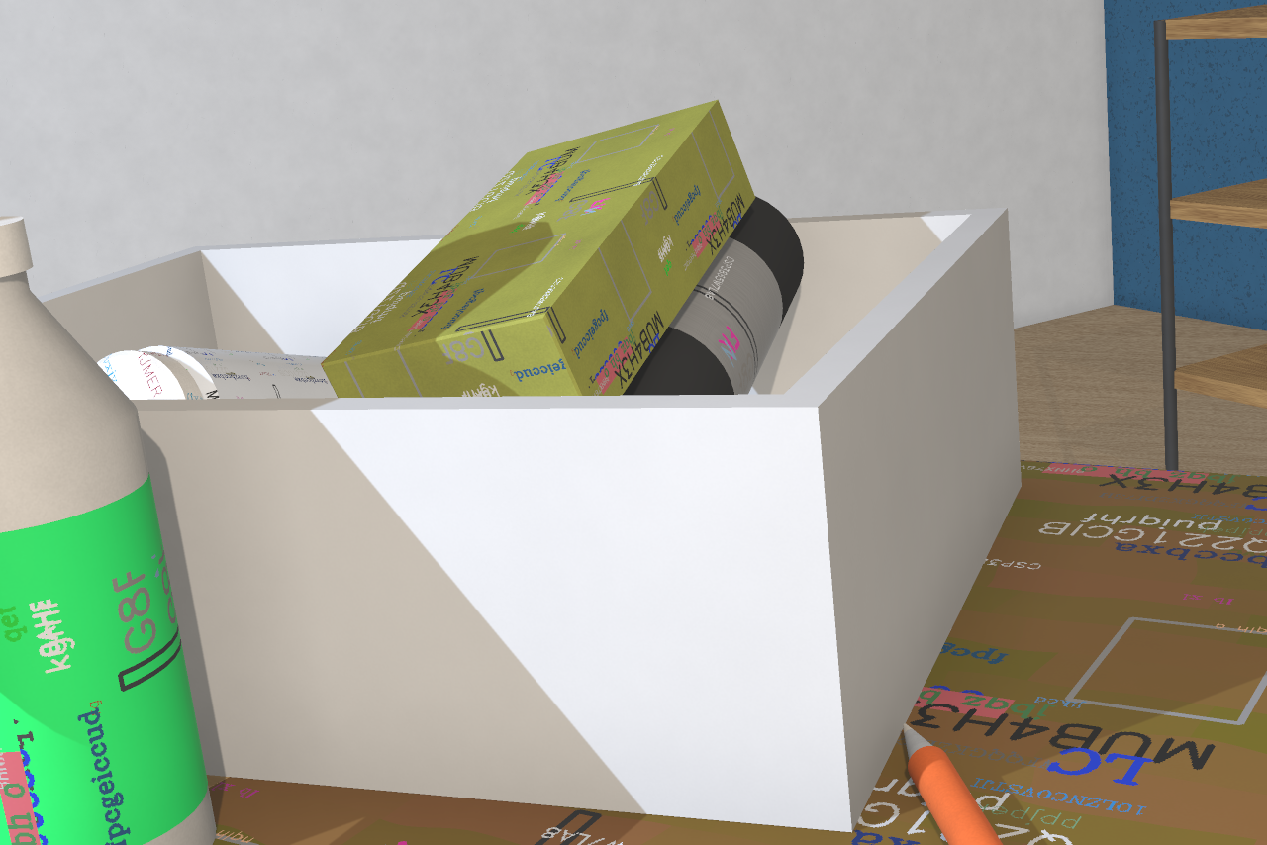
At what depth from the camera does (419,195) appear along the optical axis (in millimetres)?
3141

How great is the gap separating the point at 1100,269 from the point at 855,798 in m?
3.657

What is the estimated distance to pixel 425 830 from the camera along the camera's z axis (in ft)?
1.608

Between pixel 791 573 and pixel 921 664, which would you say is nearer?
pixel 791 573

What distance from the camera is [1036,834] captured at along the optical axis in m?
0.452

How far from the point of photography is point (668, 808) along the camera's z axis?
0.482 metres

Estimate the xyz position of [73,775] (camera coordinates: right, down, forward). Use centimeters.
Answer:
(-14.9, 9.4, 45.4)

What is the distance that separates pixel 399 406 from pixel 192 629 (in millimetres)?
108

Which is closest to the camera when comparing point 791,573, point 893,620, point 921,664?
point 791,573

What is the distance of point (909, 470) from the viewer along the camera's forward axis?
52.9cm

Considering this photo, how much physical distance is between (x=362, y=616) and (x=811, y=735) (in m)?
0.137

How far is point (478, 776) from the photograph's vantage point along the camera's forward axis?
50.3 centimetres

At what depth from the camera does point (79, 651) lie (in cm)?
44.9

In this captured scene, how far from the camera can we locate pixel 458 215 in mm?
3184

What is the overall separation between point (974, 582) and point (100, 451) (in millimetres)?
326

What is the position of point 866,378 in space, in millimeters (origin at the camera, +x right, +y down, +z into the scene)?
(65, -12, 479)

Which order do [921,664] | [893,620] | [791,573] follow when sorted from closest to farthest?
[791,573], [893,620], [921,664]

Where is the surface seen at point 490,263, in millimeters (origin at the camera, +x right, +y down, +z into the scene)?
(-49, -54, 580)

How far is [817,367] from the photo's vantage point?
1.548 feet

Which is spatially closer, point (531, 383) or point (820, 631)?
point (820, 631)

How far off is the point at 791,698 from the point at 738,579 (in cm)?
3.6

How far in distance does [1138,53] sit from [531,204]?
11.182 feet

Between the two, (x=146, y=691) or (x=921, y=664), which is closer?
(x=146, y=691)
